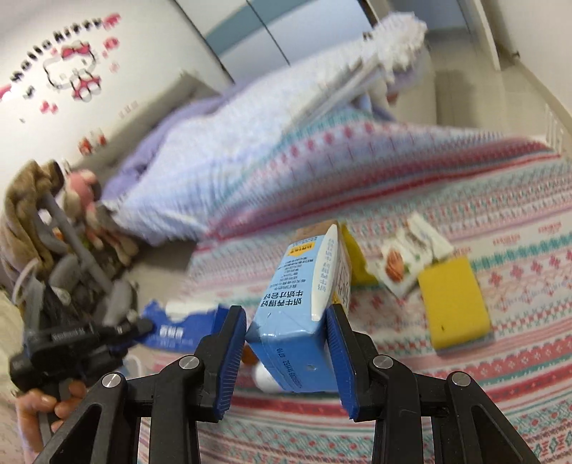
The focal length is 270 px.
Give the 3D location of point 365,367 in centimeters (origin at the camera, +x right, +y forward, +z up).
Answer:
(2.1, 6.5, -3.4)

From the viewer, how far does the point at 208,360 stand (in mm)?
67

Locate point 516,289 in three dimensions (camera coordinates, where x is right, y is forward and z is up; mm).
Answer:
(235, 198, -49)

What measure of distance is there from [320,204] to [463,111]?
1140 millimetres

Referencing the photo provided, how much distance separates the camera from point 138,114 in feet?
5.317

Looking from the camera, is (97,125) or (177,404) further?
(97,125)

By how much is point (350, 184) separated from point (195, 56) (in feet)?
8.682

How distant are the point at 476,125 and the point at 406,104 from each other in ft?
2.458

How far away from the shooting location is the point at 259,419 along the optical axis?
0.250 m

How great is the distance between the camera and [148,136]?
58.68 inches

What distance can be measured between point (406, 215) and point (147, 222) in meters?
1.000

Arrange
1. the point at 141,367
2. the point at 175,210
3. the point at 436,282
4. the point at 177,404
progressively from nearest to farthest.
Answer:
the point at 177,404, the point at 436,282, the point at 141,367, the point at 175,210

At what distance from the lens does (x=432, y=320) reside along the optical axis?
211mm

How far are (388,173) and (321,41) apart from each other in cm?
212.0

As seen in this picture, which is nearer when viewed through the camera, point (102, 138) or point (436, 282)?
point (436, 282)

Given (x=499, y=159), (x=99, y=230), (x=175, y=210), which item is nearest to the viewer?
(x=499, y=159)

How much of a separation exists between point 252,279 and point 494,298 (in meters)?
0.339

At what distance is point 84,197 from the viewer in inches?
51.22

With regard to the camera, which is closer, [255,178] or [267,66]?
[255,178]

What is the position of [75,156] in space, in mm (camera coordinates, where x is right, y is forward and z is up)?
(-1535, 1402, 620)

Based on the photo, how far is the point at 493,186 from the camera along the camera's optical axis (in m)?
0.287

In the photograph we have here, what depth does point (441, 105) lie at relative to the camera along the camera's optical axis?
110.0 cm

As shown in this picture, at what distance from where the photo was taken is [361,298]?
0.300m
